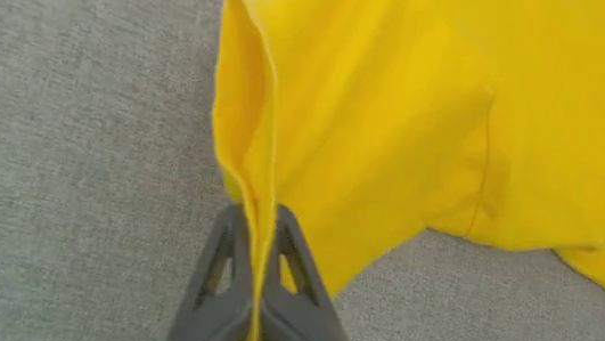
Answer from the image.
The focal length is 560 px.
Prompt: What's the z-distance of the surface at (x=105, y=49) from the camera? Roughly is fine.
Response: Around 17 cm.

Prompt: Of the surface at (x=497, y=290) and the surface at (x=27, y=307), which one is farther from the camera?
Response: My answer is the surface at (x=497, y=290).

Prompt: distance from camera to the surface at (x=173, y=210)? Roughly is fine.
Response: Approximately 18 cm.

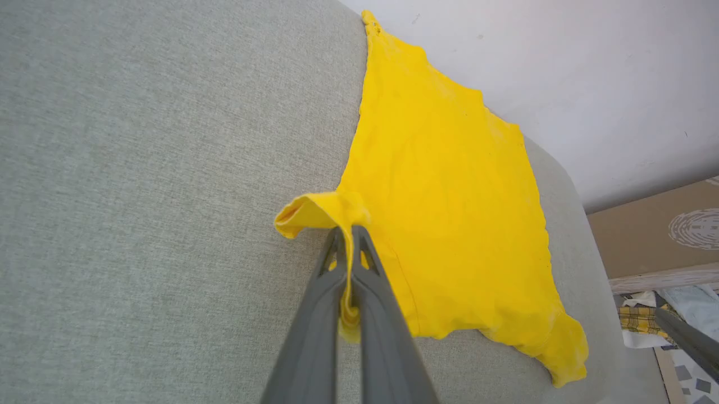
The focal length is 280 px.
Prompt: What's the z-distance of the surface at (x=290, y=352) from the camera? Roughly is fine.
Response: Around 6 cm.

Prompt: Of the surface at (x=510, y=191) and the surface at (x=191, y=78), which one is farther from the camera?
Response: My answer is the surface at (x=510, y=191).

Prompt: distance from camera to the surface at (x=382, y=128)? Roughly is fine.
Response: Approximately 27 cm.

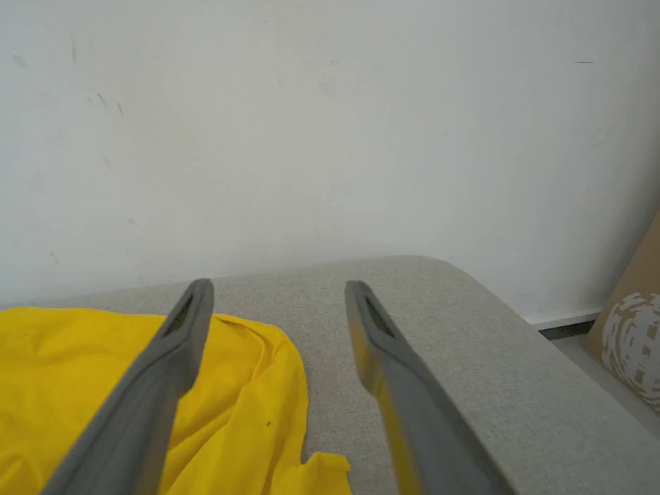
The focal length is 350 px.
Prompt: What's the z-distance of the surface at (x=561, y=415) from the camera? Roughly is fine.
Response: Around 29 cm.

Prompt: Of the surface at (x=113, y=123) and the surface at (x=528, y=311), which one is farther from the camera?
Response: My answer is the surface at (x=528, y=311).

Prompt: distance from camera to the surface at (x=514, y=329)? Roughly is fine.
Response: Approximately 38 cm.

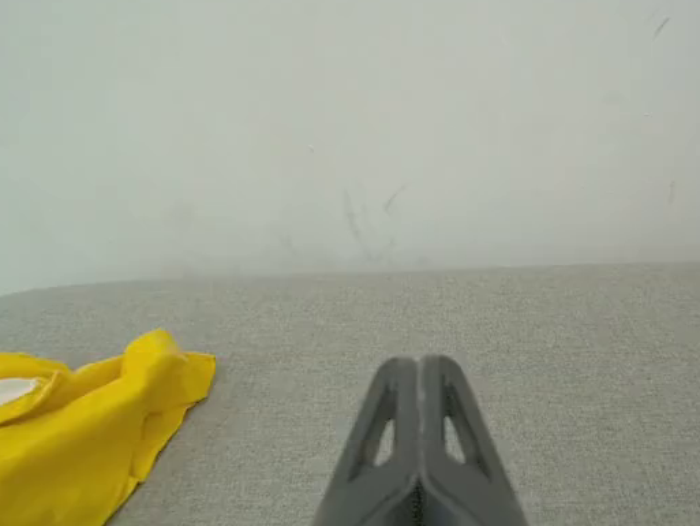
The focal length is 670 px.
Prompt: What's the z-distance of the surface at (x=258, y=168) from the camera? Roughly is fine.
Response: Around 57 cm.

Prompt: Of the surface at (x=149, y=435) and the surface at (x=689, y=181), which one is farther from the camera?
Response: My answer is the surface at (x=689, y=181).

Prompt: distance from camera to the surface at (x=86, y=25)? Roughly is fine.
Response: Approximately 53 cm.

